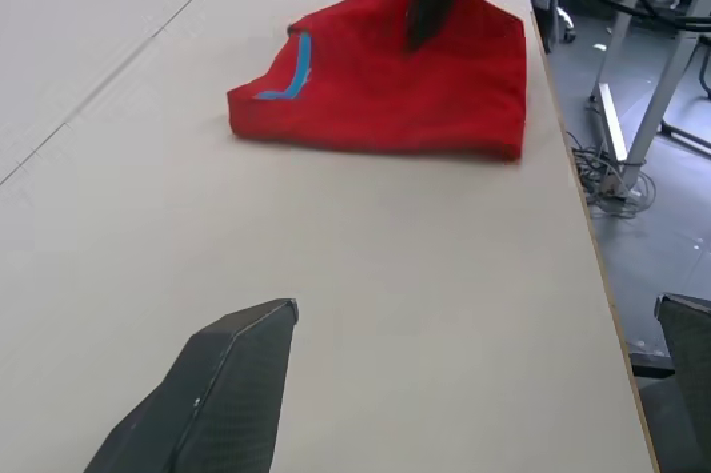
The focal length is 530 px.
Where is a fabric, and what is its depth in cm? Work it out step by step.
Position in the image: (459, 108)
Edges: (277, 54), (525, 69)
Size in pixels = sqrt((525 - 277)^2 + (69 - 54)^2) = 248 px
Physical size ≈ 19.1 cm
Depth = focal length * physical size / size in pixels = 530 * 19.1 / 248 = 40.8 cm
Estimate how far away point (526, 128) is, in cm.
37.3
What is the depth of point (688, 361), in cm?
9.2
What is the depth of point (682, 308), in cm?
9.5
